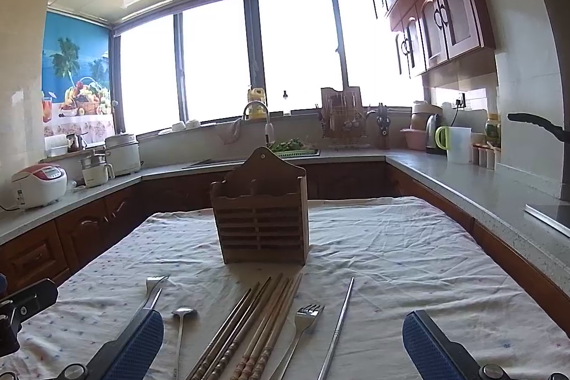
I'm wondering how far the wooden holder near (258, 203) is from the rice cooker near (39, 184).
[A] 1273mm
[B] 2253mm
A
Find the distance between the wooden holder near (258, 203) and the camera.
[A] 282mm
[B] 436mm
B
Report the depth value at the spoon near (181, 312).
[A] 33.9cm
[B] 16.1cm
A
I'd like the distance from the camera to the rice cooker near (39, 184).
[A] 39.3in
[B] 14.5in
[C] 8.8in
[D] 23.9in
A
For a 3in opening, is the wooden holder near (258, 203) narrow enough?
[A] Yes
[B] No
B
